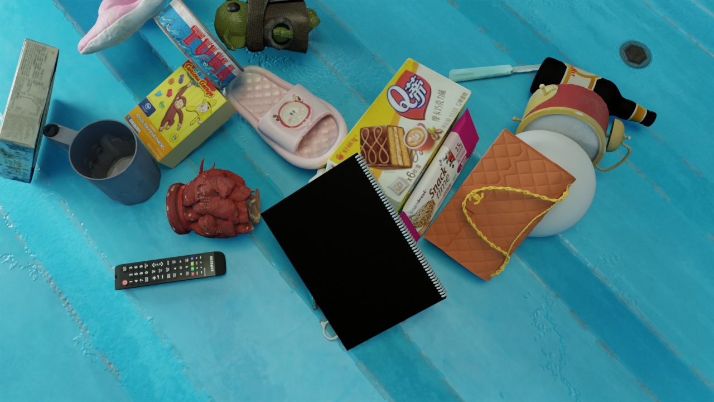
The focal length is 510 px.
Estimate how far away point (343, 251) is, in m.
0.629
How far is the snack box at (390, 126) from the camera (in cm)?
71.3
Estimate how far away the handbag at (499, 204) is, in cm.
66.1
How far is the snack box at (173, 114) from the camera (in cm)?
72.9
